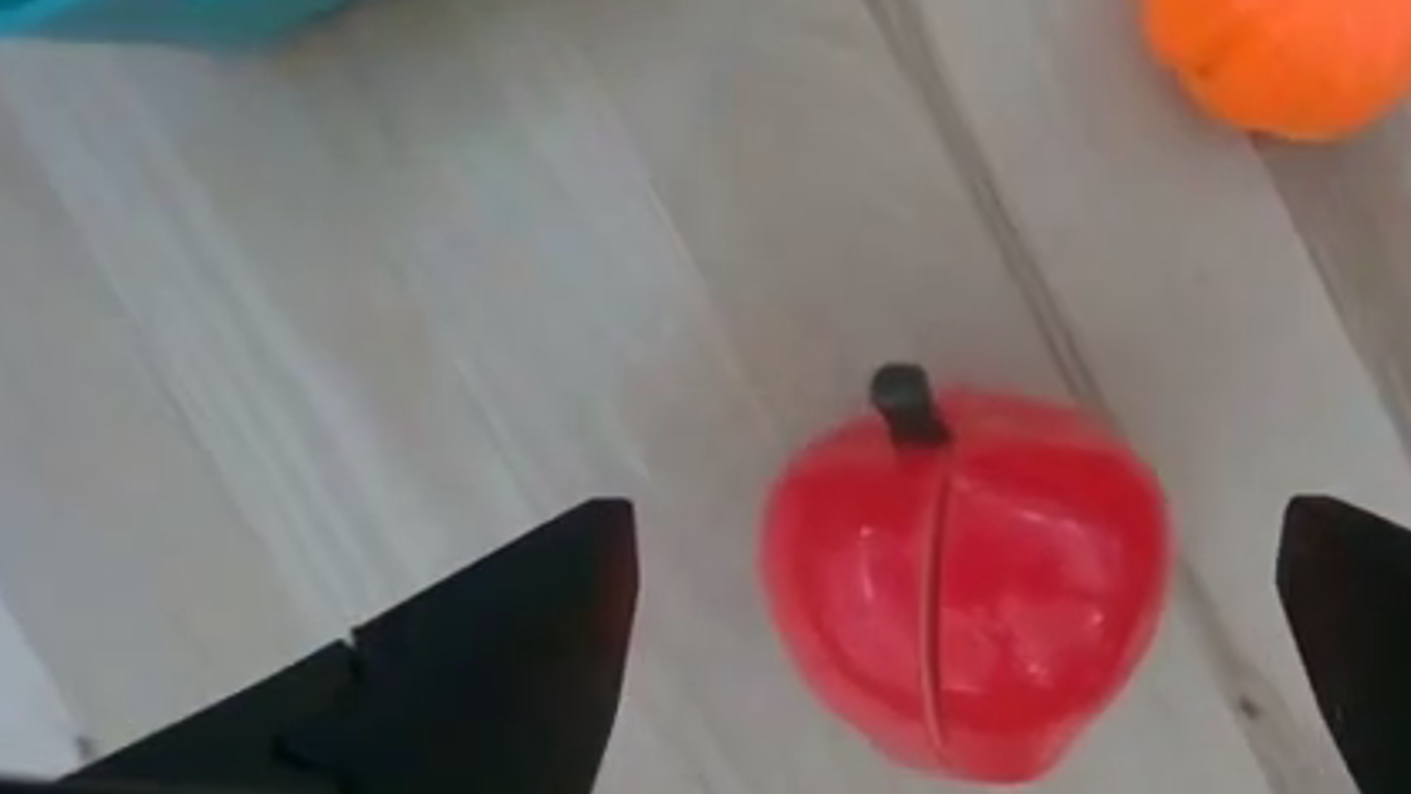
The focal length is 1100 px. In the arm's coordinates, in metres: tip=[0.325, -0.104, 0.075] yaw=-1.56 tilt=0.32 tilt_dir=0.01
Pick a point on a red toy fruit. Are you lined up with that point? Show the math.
Red toy fruit: pixel (970, 518)
Going straight down, the gripper lands at: (947, 502)
Gap right in the picture ≈ 0.003 m
Gap up in the picture ≈ -0.002 m
Picture right, in the arm's axes = (cos(yaw), sin(yaw)) = (cos(-1.56), sin(-1.56)) = (0.011, -1.000)
Picture up, in the arm's axes = (-sin(yaw), cos(yaw)) = (1.000, 0.011)
Move = gap right × picture right + gap up × picture up = 0.003 × (0.011, -1.000) + (-0.002) × (1.000, 0.011) = (-0.002, -0.003) m
Goal = tip + move = (0.325, -0.104) + (-0.002, -0.003) = (0.323, -0.107) m
Distance to move = √((-0.002)² + (-0.003)²) = 0.004 m
Lined up (within 0.02 m)? 0.004 < 0.02, so yes
